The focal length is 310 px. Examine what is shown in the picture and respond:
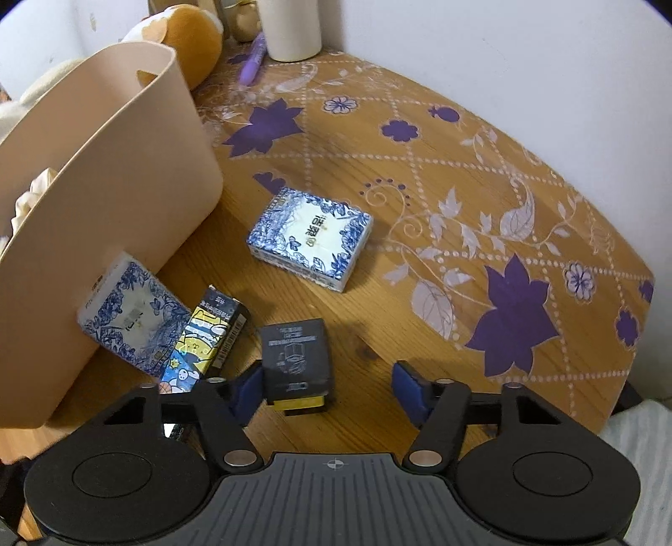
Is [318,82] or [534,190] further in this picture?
[318,82]

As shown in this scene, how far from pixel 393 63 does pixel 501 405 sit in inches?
13.08

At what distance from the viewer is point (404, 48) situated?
236mm

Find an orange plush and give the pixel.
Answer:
[184,38]

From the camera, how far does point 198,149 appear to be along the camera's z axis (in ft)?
0.517

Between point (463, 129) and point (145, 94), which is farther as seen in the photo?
point (463, 129)

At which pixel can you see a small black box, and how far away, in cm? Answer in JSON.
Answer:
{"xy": [296, 357], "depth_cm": 13.2}

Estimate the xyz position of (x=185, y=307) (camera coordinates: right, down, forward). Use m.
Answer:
(-0.087, 0.007, 0.171)

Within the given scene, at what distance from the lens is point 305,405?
130 mm

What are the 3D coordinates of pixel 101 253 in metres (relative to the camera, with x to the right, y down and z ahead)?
(-0.124, -0.023, 0.133)

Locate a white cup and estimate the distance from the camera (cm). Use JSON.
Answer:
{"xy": [290, 30], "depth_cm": 24.5}

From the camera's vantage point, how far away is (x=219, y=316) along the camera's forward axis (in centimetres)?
16.2

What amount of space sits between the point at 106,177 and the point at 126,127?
0.025 m

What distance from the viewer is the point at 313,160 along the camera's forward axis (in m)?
0.225

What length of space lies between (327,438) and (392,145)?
214mm

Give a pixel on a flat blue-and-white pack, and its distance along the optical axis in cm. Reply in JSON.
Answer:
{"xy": [311, 234], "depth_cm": 17.6}

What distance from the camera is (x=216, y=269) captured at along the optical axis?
198 millimetres

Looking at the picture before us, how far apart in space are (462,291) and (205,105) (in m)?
0.304

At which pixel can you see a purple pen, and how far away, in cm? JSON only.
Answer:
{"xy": [251, 67], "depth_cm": 26.6}

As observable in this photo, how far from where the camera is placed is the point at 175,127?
13.1cm

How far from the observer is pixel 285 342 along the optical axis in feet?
0.447

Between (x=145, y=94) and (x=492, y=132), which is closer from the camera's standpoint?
(x=145, y=94)
